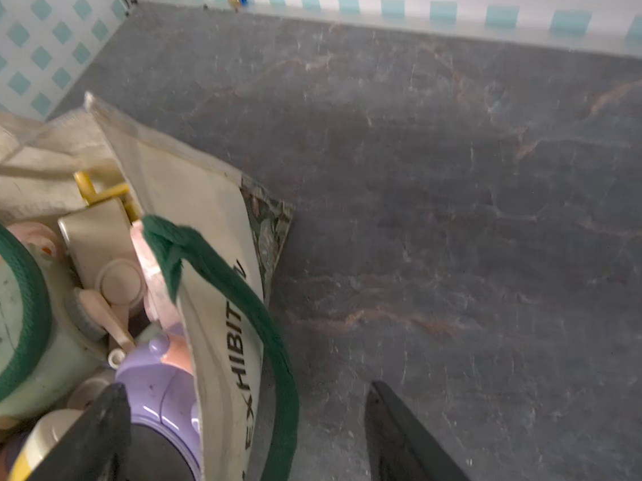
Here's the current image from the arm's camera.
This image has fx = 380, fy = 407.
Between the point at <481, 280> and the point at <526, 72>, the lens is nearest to the point at <481, 280>.
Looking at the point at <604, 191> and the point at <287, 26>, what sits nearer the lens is the point at <604, 191>.
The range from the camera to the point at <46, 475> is 66 millimeters.
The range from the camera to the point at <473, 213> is 354 millimeters.
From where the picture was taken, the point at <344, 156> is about 405 millimeters away.
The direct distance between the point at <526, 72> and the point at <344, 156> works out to 184 millimeters.
